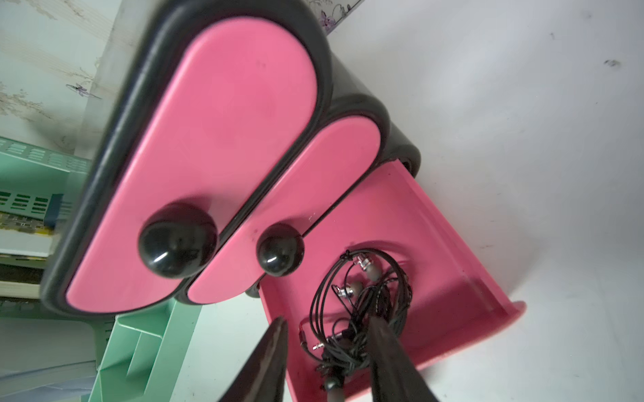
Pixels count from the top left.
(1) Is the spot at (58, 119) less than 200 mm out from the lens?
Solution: no
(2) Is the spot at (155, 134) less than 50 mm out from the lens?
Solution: no
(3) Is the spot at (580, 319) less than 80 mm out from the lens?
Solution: no
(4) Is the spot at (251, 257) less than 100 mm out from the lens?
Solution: no
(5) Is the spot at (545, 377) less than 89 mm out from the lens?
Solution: no
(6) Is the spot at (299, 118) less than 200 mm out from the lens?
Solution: yes
